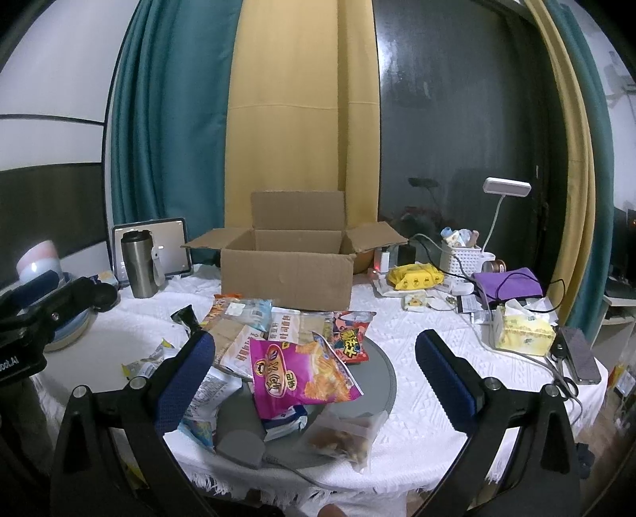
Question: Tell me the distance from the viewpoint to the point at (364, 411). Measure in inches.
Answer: 10.1 in

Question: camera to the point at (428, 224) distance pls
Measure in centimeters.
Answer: 86.9 cm

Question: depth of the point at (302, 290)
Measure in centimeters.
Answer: 47.7 cm

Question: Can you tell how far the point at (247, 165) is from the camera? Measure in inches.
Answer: 24.6 in

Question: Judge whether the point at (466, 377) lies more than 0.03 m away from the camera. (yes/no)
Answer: yes

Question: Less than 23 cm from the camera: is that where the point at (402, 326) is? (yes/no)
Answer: no

